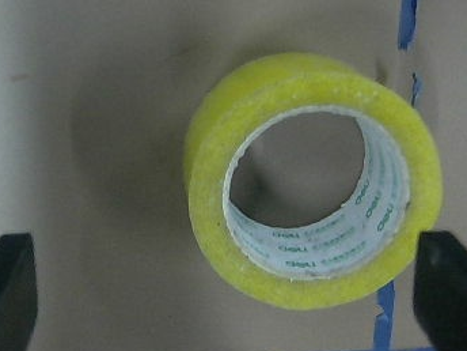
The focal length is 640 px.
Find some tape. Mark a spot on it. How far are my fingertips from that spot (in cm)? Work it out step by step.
Where the fingertips would meet: pixel (223, 250), depth ≈ 15.9 cm
Tape: pixel (337, 260), depth ≈ 30.3 cm
Forward = object depth - fingertip depth = 30.3 - 15.9 = 14.4 cm
Right of the fingertips ≈ 6.4 cm
Down from the fingertips ≈ 4.0 cm
Total distance = sqrt(forward^2 + right^2 + down^2) = sqrt(14.4^2 + 6.4^2 + 4.0^2) = 16.3 cm
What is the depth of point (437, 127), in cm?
32.3
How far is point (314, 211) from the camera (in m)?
0.333
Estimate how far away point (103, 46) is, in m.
0.304
